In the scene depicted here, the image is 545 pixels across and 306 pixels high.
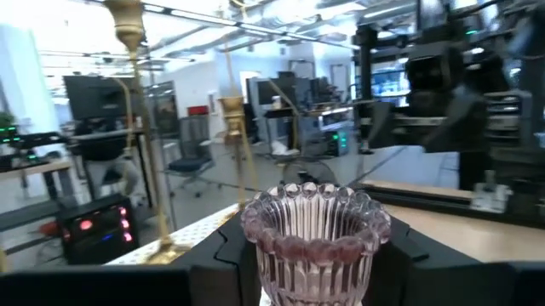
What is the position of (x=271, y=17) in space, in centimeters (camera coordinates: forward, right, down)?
(524.7, -6.6, -265.2)

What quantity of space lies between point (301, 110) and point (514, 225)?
432.6cm

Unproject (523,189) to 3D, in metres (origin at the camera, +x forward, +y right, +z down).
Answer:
(0.548, 0.500, 0.067)

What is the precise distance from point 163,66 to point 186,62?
1.496 ft

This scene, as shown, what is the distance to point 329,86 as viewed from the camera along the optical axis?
18.273 feet

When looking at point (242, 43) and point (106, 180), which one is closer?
point (106, 180)

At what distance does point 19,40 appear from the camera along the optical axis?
10.767 feet

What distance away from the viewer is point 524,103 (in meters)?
0.259

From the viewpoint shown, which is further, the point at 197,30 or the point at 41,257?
the point at 197,30

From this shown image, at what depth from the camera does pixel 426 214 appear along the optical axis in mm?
631

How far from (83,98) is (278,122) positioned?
3.151m

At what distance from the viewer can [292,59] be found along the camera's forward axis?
5.677 m

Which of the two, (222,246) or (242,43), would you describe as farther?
(242,43)

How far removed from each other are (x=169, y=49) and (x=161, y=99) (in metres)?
1.083

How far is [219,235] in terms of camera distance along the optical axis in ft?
0.233

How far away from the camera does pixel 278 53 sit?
5730 mm

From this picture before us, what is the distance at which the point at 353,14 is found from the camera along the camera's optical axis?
206.58 inches

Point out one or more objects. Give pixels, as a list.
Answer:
- pink ribbed glass holder (314,242)
